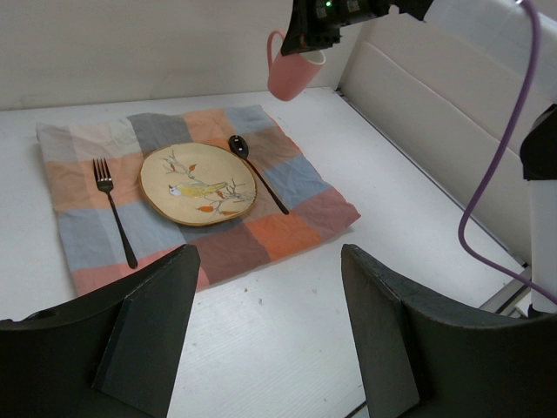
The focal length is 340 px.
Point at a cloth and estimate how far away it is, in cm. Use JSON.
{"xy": [262, 237], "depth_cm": 55.9}
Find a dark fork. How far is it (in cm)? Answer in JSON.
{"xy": [105, 185], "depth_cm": 53.5}
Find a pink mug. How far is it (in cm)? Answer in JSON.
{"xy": [292, 71], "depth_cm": 60.6}
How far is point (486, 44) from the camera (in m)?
0.374
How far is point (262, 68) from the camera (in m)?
0.837
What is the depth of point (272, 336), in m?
0.462
